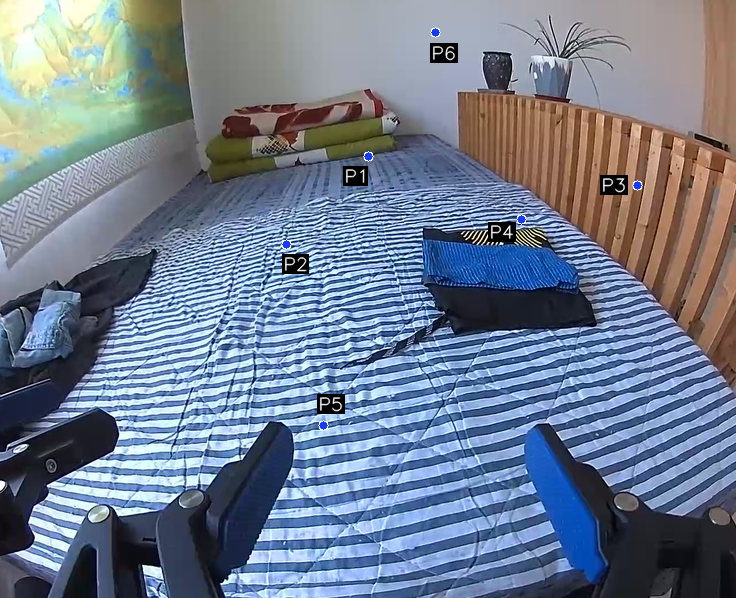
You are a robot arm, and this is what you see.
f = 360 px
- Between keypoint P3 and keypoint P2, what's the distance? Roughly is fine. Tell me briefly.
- roughly 697 millimeters
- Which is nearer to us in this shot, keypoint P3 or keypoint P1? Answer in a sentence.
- The nearer one is keypoint P3.
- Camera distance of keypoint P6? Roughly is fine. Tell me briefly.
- Somewhere near 1550 millimeters.
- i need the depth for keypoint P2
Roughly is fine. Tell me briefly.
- 733 millimeters from the camera.
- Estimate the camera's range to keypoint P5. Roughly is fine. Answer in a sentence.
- It's about 351 millimeters away.
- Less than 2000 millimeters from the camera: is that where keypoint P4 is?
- Yes
